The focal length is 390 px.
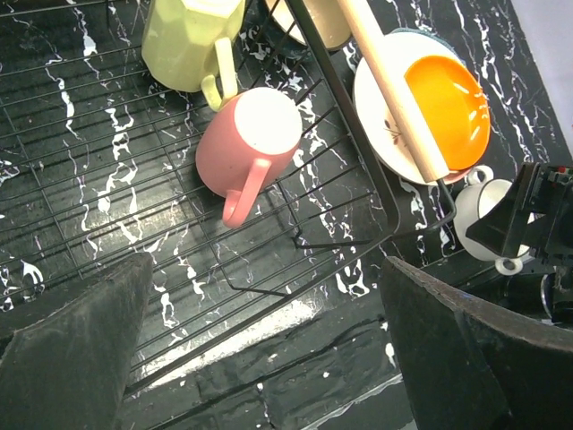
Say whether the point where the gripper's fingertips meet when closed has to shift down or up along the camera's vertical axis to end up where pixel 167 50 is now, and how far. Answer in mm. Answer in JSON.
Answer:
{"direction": "up", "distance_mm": 165}

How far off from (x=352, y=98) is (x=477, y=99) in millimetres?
167

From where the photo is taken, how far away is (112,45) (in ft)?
1.304

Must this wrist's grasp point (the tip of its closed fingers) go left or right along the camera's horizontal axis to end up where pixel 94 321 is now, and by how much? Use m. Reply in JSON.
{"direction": "left", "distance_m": 0.043}

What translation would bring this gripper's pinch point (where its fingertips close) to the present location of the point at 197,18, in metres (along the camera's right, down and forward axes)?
(-0.062, -0.176, 0.156)

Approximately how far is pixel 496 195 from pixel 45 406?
550mm

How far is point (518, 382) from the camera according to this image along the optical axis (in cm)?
7.0

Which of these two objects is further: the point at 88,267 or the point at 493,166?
the point at 493,166

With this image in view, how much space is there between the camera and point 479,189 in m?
0.518

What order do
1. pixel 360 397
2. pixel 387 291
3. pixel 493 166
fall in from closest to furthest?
pixel 387 291 → pixel 360 397 → pixel 493 166

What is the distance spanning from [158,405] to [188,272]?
0.127 m

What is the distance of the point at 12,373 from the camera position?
0.068 meters

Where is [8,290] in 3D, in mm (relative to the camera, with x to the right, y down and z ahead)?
(-240, 65, 321)

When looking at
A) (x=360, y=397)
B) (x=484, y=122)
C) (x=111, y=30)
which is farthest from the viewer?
(x=484, y=122)

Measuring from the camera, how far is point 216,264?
0.401 meters

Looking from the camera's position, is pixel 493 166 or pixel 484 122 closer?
pixel 484 122

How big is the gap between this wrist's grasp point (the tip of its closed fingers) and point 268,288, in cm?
27.7

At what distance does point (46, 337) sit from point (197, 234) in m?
0.322

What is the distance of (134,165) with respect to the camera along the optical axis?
0.384m

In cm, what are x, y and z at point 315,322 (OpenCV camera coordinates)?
(3.2, 12.2, 43.6)

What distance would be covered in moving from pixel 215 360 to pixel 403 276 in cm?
30.7

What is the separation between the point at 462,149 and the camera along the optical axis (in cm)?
50.7

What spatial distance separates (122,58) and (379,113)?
11.93 inches

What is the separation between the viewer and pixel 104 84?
1.269ft

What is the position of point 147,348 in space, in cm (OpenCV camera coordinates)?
(-13.2, 12.7, 35.8)

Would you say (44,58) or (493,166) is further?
(493,166)

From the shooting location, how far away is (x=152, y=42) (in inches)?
13.53
